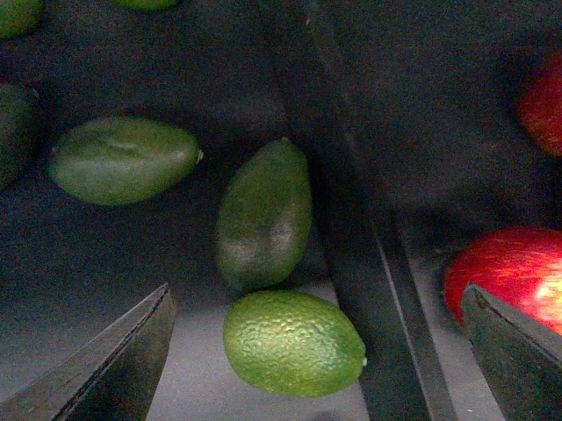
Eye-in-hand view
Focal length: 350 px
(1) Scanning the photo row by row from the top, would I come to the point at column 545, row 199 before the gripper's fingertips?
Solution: Yes
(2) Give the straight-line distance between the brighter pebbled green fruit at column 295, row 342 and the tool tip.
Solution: Approximately 8.8 centimetres
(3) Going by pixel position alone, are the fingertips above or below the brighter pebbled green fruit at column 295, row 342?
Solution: Above
